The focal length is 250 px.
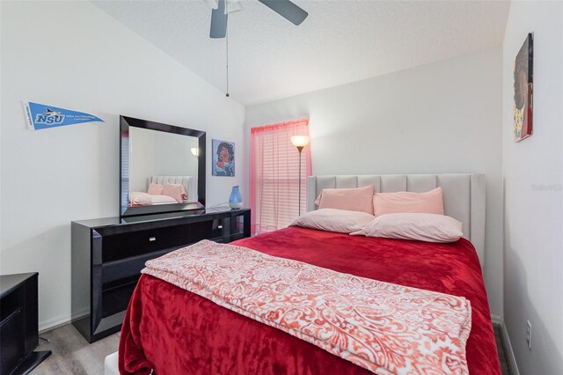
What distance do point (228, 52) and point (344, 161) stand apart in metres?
1.78

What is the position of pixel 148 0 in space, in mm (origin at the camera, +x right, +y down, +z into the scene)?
(-1166, -1635, 2221)

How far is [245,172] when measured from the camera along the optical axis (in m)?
3.99

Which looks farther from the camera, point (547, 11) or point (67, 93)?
point (67, 93)

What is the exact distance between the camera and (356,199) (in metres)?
2.59

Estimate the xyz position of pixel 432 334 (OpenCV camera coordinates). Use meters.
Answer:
(0.38, 0.37, 0.64)

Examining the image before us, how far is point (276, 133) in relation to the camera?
356 centimetres

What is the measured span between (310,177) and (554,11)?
2321 millimetres

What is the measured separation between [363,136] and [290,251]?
1.83 m

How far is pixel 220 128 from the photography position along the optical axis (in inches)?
142

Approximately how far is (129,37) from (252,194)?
2.34 m

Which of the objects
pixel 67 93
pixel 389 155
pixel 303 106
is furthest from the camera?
pixel 303 106

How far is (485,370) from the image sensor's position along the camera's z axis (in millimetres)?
614

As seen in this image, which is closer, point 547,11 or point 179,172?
point 547,11

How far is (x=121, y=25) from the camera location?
2.54m

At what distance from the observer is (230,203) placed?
11.0 ft

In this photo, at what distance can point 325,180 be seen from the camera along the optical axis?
3.00m

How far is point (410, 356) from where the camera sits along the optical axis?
1.90 ft

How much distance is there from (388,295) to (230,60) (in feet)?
9.37

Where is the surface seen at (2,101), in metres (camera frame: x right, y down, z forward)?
(-2.05, -0.63, 1.86)

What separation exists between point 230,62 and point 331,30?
49.4 inches

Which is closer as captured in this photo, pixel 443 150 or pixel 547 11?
pixel 547 11

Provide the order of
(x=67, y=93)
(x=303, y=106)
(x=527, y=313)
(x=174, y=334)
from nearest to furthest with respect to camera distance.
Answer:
1. (x=174, y=334)
2. (x=527, y=313)
3. (x=67, y=93)
4. (x=303, y=106)
